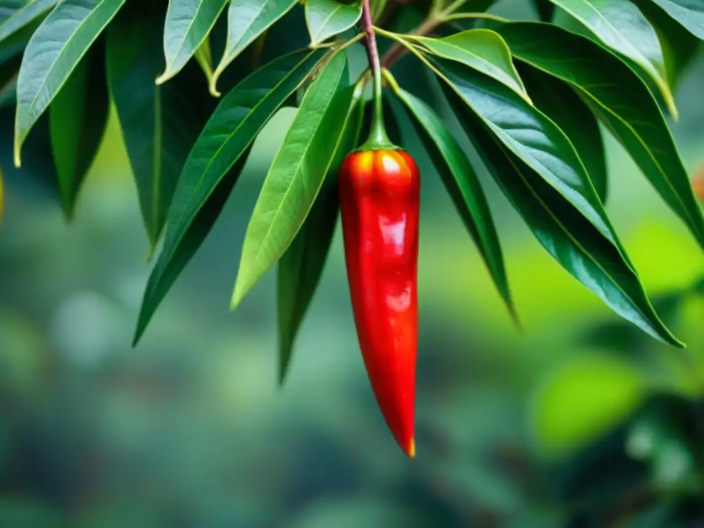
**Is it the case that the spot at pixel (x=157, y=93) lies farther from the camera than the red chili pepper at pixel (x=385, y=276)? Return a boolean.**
True

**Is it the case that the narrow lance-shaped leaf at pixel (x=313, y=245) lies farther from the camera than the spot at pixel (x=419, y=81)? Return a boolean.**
False

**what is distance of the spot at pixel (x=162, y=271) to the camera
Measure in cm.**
30.5 cm, roughly.

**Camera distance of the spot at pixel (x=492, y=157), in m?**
Around 0.322 m.

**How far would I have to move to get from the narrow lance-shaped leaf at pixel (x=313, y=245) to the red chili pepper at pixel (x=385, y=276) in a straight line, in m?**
Roughly 0.050 m in a straight line.

